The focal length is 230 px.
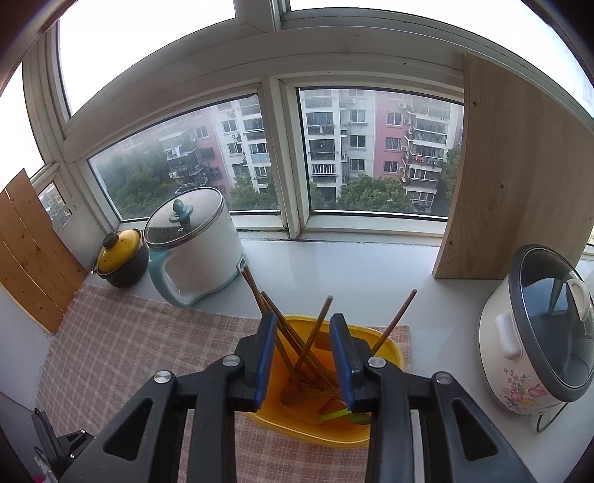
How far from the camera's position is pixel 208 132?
405mm

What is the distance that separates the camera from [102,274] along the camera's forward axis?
1.329 feet

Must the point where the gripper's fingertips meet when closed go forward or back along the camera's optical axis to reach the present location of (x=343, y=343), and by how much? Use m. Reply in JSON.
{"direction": "back", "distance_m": 0.040}

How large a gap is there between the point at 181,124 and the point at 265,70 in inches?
9.89

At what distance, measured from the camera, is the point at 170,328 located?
0.379m

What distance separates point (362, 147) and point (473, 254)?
296 mm

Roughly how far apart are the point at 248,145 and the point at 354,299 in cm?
36.8

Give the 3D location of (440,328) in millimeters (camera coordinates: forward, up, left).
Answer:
(325, -120, -243)

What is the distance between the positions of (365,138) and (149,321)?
22.32 inches

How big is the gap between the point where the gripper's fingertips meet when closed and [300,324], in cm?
10.5

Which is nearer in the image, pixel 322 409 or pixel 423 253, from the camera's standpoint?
pixel 322 409

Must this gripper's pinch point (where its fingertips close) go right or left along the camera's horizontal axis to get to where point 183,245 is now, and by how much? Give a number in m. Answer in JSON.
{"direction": "left", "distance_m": 0.183}

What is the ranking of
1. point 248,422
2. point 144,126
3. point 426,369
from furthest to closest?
point 144,126, point 426,369, point 248,422

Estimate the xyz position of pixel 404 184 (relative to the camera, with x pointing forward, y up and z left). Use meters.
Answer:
(0.430, 0.156, -0.224)

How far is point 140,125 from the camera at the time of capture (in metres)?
0.351

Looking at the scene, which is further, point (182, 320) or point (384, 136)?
point (182, 320)

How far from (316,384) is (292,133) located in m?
0.387

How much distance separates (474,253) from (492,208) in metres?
0.097

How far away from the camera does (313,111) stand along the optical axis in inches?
13.71

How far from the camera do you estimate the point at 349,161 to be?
41.8cm

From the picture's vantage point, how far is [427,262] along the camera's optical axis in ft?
1.391

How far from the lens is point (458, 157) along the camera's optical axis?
349 millimetres

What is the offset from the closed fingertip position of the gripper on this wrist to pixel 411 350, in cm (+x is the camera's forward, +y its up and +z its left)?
(17.8, -10.9, -17.6)

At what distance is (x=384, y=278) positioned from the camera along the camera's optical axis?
0.413 m

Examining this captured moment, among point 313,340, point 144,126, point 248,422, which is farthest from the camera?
point 144,126

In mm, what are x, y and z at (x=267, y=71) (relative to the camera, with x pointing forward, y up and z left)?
(251, 275, 47)

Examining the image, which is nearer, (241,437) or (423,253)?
(241,437)
